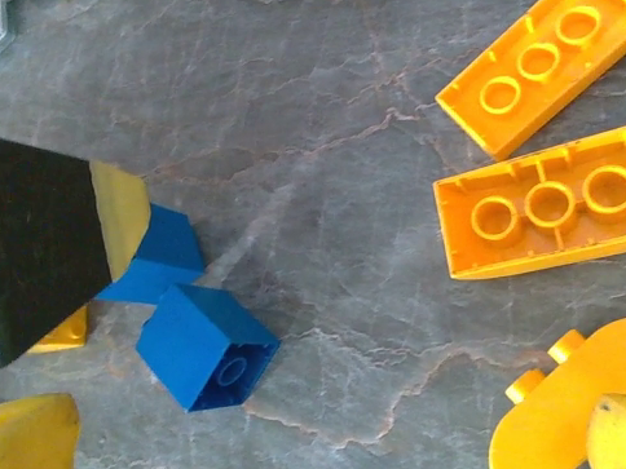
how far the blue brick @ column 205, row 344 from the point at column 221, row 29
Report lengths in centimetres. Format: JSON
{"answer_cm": 16.6}
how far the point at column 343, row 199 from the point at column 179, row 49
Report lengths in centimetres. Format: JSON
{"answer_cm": 14.1}
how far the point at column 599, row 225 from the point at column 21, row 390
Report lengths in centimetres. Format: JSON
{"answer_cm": 29.5}
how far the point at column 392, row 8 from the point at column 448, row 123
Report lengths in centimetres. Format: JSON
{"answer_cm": 6.1}
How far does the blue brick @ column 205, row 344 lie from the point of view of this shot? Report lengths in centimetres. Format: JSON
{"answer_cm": 18.4}
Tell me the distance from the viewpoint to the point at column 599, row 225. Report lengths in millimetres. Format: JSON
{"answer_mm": 139}
